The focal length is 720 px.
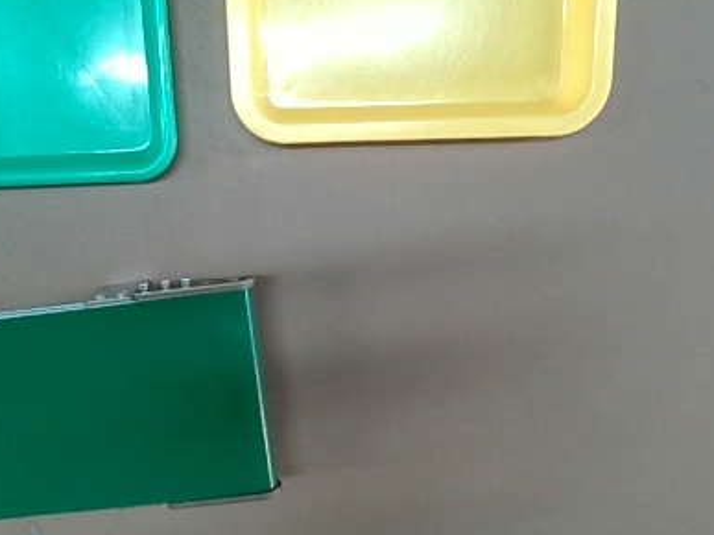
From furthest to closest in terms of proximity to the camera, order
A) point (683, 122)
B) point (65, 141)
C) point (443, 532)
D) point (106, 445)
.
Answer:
point (443, 532) → point (683, 122) → point (65, 141) → point (106, 445)

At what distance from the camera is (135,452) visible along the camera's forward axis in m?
0.488

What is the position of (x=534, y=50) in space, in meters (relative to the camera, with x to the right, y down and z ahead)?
(0.127, -0.157, 0.537)

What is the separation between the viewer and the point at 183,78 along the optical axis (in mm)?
519

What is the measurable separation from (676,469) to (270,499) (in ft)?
1.108

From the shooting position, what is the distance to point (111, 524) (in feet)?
1.878

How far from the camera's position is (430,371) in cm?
57.2

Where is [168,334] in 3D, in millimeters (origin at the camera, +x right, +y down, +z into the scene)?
(-129, 46, 478)

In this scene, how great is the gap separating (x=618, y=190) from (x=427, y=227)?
0.484 feet

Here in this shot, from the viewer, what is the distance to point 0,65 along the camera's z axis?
0.505m

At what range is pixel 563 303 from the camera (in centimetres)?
57.1

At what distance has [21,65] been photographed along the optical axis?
50.6 centimetres

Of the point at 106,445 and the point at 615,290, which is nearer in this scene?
the point at 106,445

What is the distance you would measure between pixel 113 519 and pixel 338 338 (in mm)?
243

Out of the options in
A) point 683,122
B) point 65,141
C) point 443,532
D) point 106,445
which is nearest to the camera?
point 106,445

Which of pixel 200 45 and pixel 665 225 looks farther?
pixel 665 225

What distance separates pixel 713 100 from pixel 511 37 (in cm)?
15.8

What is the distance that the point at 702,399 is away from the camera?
59.4 centimetres

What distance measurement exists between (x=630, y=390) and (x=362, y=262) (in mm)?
241

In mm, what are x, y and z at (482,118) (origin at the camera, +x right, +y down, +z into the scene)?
(89, -106, 527)

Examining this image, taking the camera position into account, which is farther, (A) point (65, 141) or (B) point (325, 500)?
(B) point (325, 500)

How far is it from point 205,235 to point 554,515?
14.58 inches

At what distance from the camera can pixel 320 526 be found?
587mm
